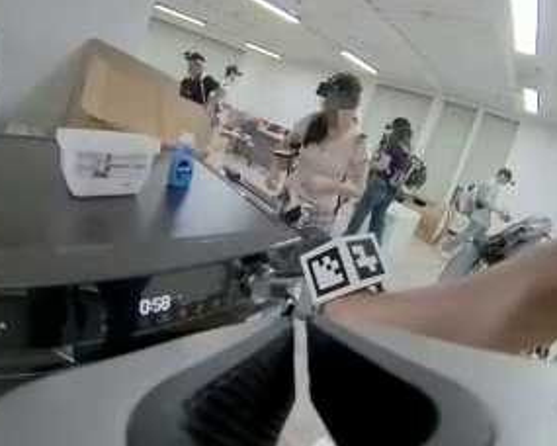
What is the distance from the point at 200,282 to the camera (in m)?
0.405

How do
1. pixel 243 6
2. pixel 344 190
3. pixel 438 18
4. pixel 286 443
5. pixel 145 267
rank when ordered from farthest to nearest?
pixel 243 6
pixel 438 18
pixel 344 190
pixel 286 443
pixel 145 267

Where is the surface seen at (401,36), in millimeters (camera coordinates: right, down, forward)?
(1747, -2598, 3424)

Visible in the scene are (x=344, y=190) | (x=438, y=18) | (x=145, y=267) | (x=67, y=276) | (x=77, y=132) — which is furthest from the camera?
(x=438, y=18)

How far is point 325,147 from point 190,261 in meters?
1.212

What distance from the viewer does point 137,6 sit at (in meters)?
1.282

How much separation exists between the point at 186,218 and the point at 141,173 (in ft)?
0.375

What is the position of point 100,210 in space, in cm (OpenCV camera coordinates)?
(-27.7, -1.3, 42.4)

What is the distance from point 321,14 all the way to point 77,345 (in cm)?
479.8

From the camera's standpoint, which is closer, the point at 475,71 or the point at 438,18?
the point at 438,18

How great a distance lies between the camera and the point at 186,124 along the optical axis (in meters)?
1.151

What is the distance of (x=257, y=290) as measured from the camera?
0.475 meters

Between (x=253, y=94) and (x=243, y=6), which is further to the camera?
(x=253, y=94)

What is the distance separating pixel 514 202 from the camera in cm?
379.6

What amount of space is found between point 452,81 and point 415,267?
3299 millimetres

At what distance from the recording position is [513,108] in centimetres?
375.8

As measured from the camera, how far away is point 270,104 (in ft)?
15.321

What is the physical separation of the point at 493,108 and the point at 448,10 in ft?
8.257

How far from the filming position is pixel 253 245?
48.1 centimetres

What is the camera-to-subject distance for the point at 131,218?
44.0cm

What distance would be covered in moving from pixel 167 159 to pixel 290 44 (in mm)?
4983

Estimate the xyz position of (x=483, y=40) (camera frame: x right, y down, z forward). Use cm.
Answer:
(233.8, -199.7, 248.6)
